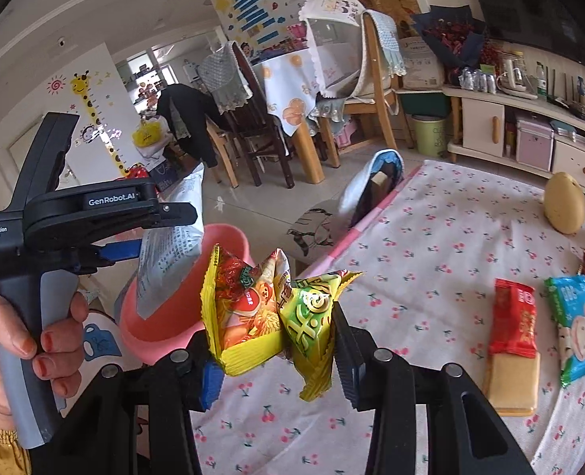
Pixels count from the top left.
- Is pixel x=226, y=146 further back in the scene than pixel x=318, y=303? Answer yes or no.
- Yes
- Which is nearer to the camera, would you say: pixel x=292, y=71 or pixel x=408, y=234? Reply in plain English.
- Pixel x=408, y=234 is closer to the camera.
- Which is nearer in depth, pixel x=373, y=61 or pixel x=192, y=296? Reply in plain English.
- The nearer one is pixel x=192, y=296.
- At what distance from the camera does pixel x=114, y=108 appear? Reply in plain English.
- About 218.8 cm from the camera.
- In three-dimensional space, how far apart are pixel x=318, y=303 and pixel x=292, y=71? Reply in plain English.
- Around 128.3 cm, point to point.
